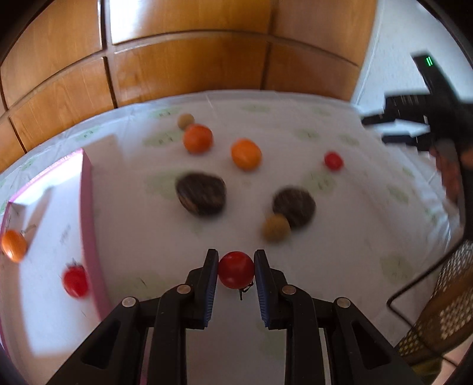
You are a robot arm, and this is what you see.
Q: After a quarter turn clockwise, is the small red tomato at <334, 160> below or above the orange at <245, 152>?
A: below
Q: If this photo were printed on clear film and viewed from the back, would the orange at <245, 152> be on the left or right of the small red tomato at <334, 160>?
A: right
